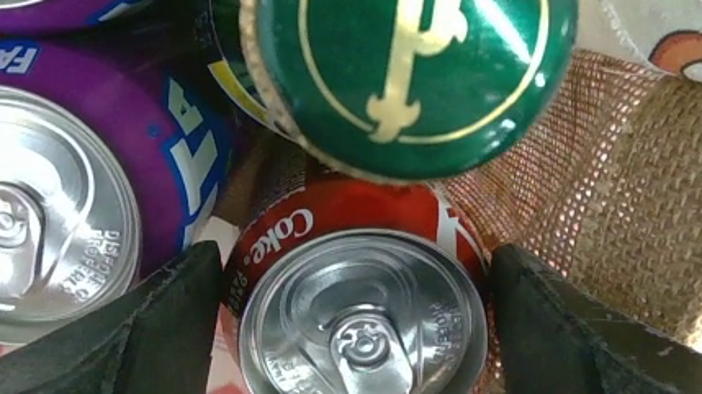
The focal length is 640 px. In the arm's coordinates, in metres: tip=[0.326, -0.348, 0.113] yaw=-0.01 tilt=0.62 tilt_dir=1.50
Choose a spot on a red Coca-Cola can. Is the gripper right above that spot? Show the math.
Red Coca-Cola can: at (354, 321)
Going straight down, the gripper lands at: (357, 261)
Error right in the picture ≈ -0.001 m
Error up in the picture ≈ -0.005 m
Picture right, in the arm's axes = (cos(yaw), sin(yaw)) = (cos(-0.01), sin(-0.01)) = (1.000, -0.010)
Picture up, in the arm's axes = (-sin(yaw), cos(yaw)) = (0.010, 1.000)
Move = error right × picture right + error up × picture up = -0.001 × (1.000, -0.010) + (-0.005) × (0.010, 1.000) = (-0.001, -0.005) m
Goal = tip + move = (0.326, -0.348) + (-0.001, -0.005) = (0.325, -0.353) m
Length of the move = √((-0.001)² + (-0.005)²) = 0.005 m
Lined up (within 0.02 m)? 0.005 < 0.02, so yes
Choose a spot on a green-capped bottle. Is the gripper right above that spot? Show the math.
Green-capped bottle: at (408, 13)
Going straight down, the gripper lands at: (357, 261)
Error right in the picture ≈ 0.004 m
Error up in the picture ≈ 0.055 m
Picture right, in the arm's axes = (cos(yaw), sin(yaw)) = (cos(-0.01), sin(-0.01)) = (1.000, -0.010)
Picture up, in the arm's axes = (-sin(yaw), cos(yaw)) = (0.010, 1.000)
Move = error right × picture right + error up × picture up = 0.004 × (1.000, -0.010) + 0.055 × (0.010, 1.000) = (0.005, 0.055) m
Goal = tip + move = (0.326, -0.348) + (0.005, 0.055) = (0.331, -0.293) m
Length of the move = √(0.005² + 0.055²) = 0.055 m
Lined up (within 0.02 m)? 0.055 ≥ 0.02, so no
